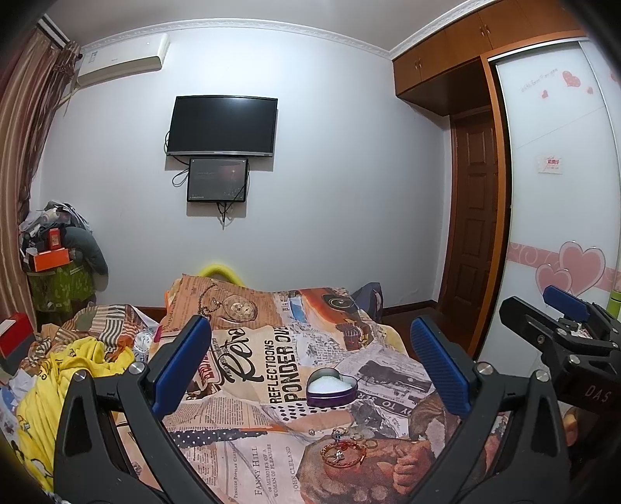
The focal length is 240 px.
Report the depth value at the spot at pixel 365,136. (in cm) 172.5 centimeters.
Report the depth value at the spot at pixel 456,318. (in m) It's about 1.920 meters away.
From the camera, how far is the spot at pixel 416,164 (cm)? Depth: 192.2 centimeters.
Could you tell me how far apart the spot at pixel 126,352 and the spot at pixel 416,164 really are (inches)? Somewhere around 92.7 inches.
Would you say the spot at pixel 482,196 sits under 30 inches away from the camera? no
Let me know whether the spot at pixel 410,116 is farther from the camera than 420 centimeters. no
